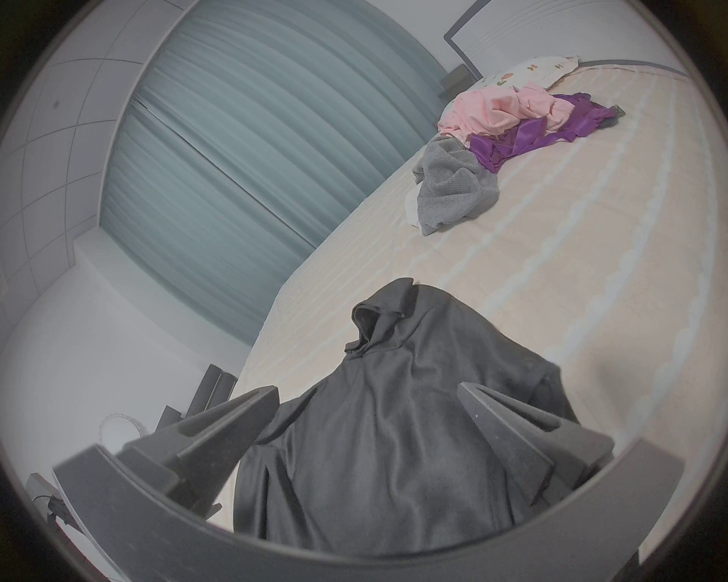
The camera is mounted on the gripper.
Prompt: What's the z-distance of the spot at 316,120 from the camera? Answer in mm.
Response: 1059

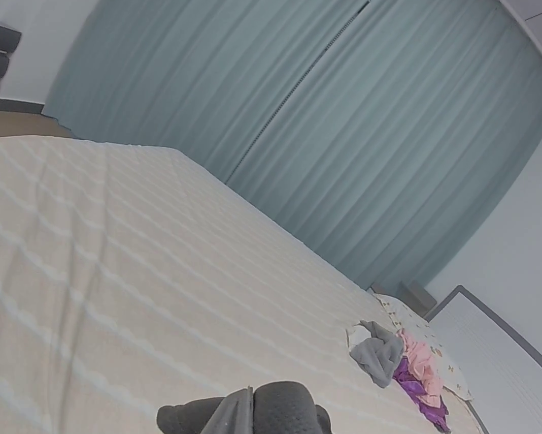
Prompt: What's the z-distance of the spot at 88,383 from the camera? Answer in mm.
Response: 189

